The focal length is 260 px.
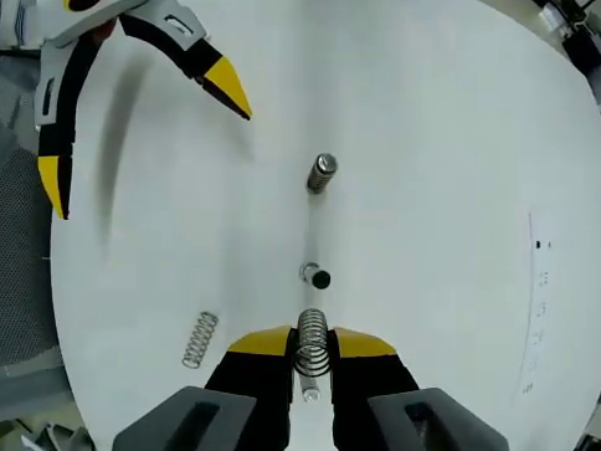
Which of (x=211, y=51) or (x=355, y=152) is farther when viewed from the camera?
(x=355, y=152)

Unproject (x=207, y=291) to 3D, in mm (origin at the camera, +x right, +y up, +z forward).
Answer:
(-76, -54, 202)

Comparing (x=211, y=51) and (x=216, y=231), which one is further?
(x=216, y=231)

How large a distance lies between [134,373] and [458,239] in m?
0.342

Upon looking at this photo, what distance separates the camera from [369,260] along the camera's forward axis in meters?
0.216

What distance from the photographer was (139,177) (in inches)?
8.09

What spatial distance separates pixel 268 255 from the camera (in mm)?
209

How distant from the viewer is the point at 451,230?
0.740 feet

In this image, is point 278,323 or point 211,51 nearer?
point 211,51

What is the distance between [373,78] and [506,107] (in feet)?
0.692

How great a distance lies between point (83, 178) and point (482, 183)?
1.388ft

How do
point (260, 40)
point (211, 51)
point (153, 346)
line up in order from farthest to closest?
point (260, 40)
point (153, 346)
point (211, 51)

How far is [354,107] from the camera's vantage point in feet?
0.753

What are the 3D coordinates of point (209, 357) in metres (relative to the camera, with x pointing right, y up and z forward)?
(-0.078, -0.113, 0.196)

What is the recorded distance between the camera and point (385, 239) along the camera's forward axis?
219 millimetres

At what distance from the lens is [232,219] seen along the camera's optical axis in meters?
0.209

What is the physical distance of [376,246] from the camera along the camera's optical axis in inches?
8.56

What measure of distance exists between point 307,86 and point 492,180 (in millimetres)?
227

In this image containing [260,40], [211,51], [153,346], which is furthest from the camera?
[260,40]

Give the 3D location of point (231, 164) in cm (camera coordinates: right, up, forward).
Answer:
(-5.9, 5.1, 21.4)

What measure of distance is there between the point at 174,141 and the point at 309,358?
209mm

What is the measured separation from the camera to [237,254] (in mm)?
207

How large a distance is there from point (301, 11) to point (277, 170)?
21.2cm
